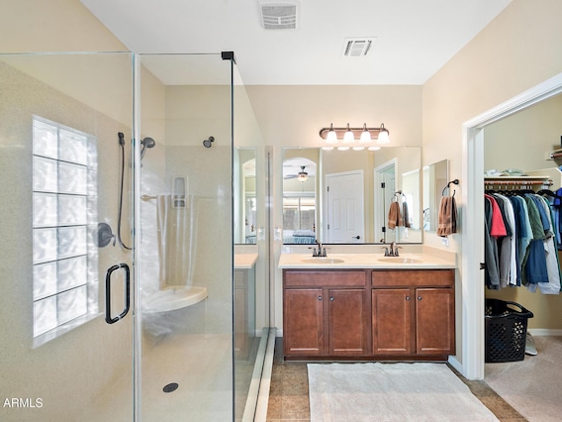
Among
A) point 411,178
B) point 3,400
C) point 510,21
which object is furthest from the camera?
point 411,178

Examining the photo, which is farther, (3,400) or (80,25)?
(80,25)

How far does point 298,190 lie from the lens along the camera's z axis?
3.15 meters

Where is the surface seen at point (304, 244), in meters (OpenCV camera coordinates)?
(0.25, 0.35, 3.14)

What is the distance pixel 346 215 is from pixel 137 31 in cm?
237

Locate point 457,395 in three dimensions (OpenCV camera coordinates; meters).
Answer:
(1.26, 1.32, 2.10)

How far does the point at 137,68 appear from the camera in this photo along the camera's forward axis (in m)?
1.65

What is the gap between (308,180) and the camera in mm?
3153

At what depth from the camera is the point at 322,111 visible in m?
3.12

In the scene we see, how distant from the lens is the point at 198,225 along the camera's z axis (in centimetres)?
172

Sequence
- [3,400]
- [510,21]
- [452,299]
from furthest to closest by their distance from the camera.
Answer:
[452,299] → [510,21] → [3,400]

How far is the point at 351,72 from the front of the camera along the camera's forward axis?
2792mm

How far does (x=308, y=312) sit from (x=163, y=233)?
56.6 inches

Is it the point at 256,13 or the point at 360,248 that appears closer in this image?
the point at 256,13

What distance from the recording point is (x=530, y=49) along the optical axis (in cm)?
169

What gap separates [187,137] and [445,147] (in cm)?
219

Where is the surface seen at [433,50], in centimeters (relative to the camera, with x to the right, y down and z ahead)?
(124, -130, 239)

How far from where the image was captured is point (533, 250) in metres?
2.38

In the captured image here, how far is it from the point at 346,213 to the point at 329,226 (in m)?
0.22

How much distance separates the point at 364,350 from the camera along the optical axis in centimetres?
253

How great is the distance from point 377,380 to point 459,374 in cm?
70

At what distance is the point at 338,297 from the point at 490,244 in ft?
4.21
